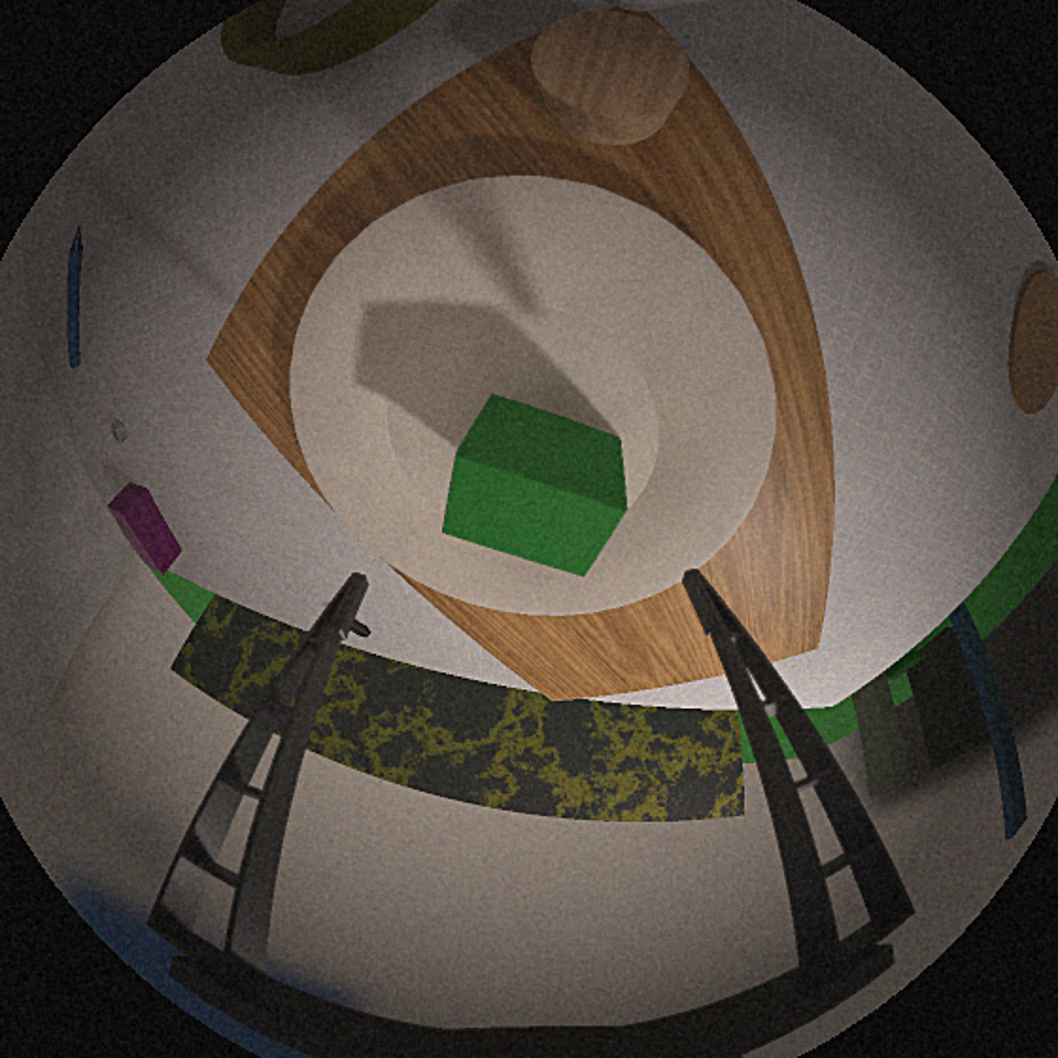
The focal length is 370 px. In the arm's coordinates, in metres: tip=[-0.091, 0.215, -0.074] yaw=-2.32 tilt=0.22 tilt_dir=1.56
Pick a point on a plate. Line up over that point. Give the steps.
Plate: at (548, 341)
Spot straight below the gripper: (534, 533)
Error right in the picture ≈ -0.002 m
Error up in the picture ≈ 0.050 m
Picture right, in the arm's axes = (cos(yaw), sin(yaw)) = (cos(-2.32), sin(-2.32)) = (-0.681, -0.732)
Picture up, in the arm's axes = (-sin(yaw), cos(yaw)) = (0.732, -0.681)
Move = error right * picture right + error up * picture up = -0.002 * (-0.681, -0.732) + 0.050 * (0.732, -0.681) = (0.038, -0.033) m
Target = tip + move = (-0.091, 0.215) + (0.038, -0.033) = (-0.053, 0.182) m
Distance to move = sqrt(0.038^2 + (-0.033)^2) = 0.050 m
Lined up before the move (within 0.02 m)? 0.050 >= 0.02, so no
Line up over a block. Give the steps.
Block: at (537, 486)
Spot straight below the gripper: (534, 533)
Error right in the picture ≈ 0.000 m
Error up in the picture ≈ 0.019 m
Picture right, in the arm's axes = (cos(yaw), sin(yaw)) = (cos(-2.32), sin(-2.32)) = (-0.681, -0.732)
Picture up, in the arm's axes = (-sin(yaw), cos(yaw)) = (0.732, -0.681)
Move = error right * picture right + error up * picture up = 0.000 * (-0.681, -0.732) + 0.019 * (0.732, -0.681) = (0.014, -0.013) m
Target = tip + move = (-0.091, 0.215) + (0.014, -0.013) = (-0.077, 0.202) m
Distance to move = sqrt(0.014^2 + (-0.013)^2) = 0.019 m
Lined up before the move (within 0.02 m)? 0.019 < 0.02, so yes
